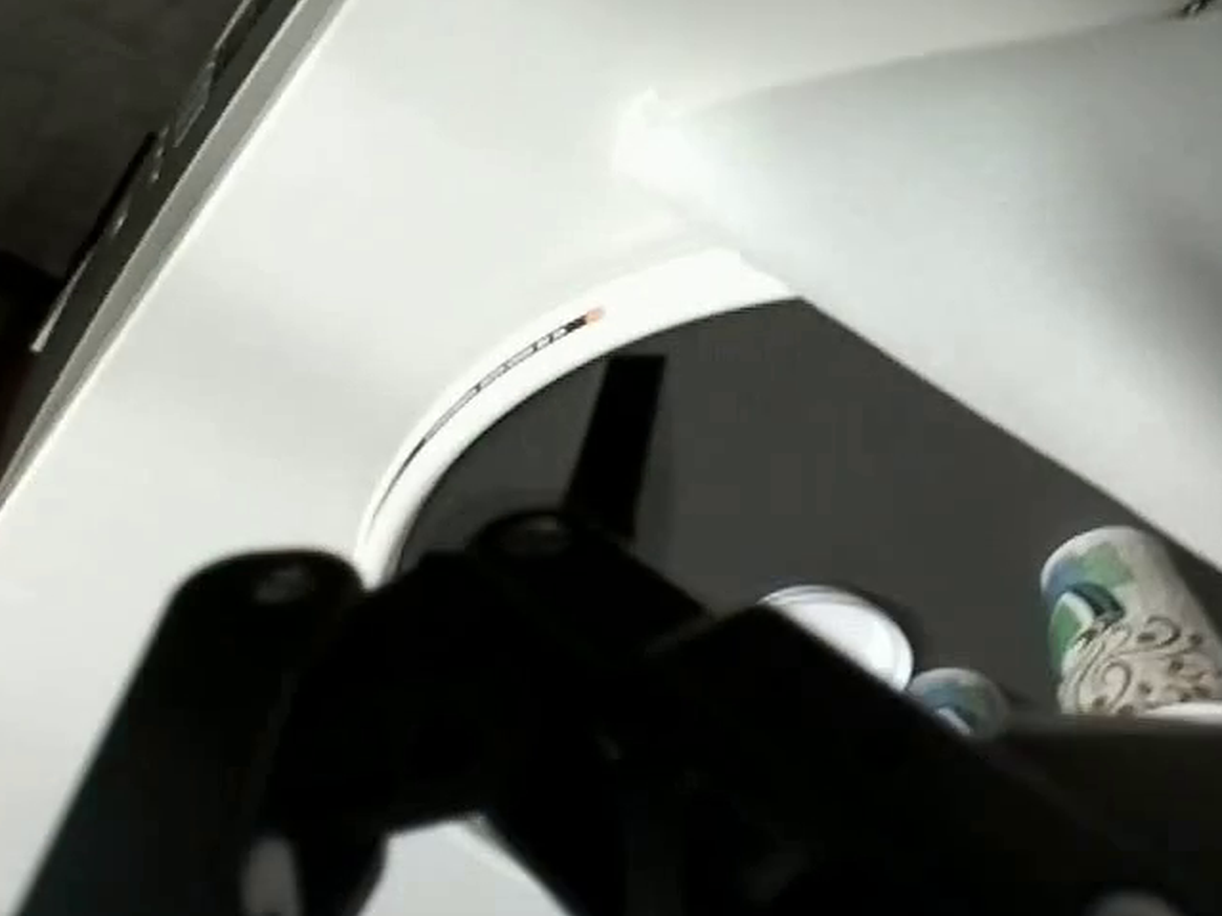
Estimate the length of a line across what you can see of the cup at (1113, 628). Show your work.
True size ≈ 6.5 cm
Edges: (1049, 637), (1207, 617)
Apparent size = sqrt((1207 - 1049)^2 + (637 - 617)^2) = 159 px
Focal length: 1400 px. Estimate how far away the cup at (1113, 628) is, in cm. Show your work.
Depth = focal length * true size / apparent size = 1400 * 6.5 / 159 = 57.2 cm
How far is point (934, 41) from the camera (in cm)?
51.1
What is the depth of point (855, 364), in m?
0.563
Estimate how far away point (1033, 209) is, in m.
0.392
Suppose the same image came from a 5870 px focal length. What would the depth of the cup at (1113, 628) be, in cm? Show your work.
Depth = focal length * true size / apparent size = 5870 * 6.5 / 159 = 240.0 cm
